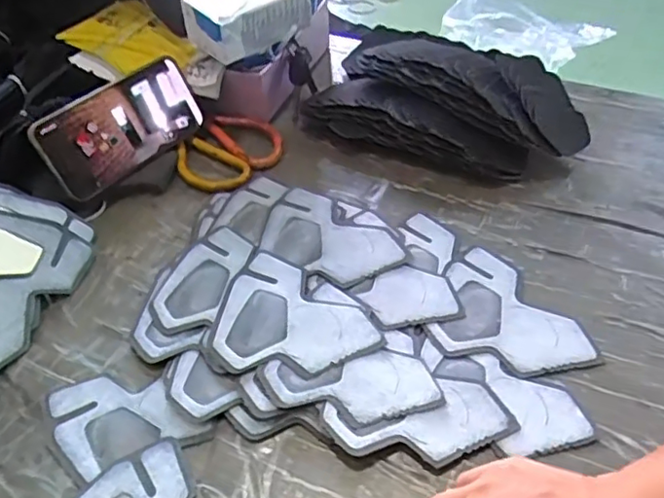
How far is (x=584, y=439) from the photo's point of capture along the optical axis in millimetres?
389

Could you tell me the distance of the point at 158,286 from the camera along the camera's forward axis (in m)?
0.49

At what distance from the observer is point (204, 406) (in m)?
0.41

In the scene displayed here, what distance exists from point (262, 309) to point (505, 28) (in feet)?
1.43

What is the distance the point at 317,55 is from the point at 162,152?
8.72 inches

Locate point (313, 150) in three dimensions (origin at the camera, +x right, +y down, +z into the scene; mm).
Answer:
(-18, -97, 600)

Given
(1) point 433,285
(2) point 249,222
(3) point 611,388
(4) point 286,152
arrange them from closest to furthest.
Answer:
(3) point 611,388 → (1) point 433,285 → (2) point 249,222 → (4) point 286,152

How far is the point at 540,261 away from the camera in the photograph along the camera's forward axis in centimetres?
49.5

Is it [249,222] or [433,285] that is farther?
[249,222]

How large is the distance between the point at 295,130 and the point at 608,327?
33.9 centimetres

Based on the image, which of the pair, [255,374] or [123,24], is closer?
[255,374]

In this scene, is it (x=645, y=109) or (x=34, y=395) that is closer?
(x=34, y=395)

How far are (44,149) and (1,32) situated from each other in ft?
0.69

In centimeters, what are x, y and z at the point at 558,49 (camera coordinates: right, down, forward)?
(24.6, -21.8, 66.2)

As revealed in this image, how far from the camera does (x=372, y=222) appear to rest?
51.6cm

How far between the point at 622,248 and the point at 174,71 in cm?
42.6

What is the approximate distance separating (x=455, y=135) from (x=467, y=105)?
0.097 feet

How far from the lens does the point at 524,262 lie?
0.49m

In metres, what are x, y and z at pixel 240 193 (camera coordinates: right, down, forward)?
(-0.083, -0.051, 0.552)

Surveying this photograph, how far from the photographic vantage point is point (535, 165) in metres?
0.56

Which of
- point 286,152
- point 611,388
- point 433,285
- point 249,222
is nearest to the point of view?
point 611,388

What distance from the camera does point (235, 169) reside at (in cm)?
58.1

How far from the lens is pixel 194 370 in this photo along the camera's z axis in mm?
433
